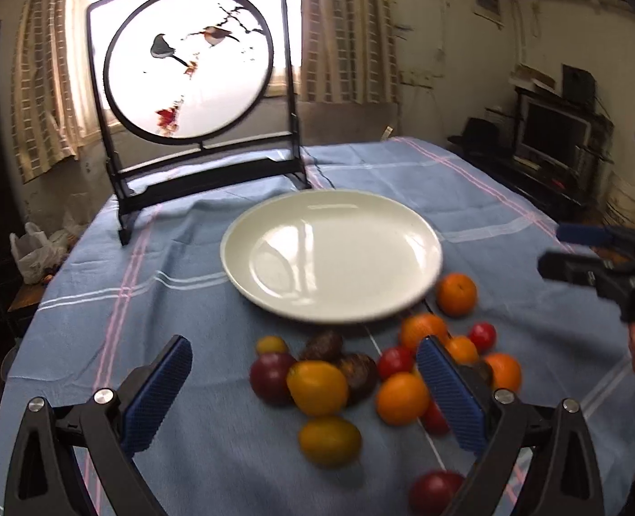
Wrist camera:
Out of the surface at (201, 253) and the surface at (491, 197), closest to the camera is the surface at (201, 253).
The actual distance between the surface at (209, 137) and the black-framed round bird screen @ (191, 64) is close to 0.140 m.
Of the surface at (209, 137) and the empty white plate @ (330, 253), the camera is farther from the surface at (209, 137).
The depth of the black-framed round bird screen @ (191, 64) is 0.337 m.
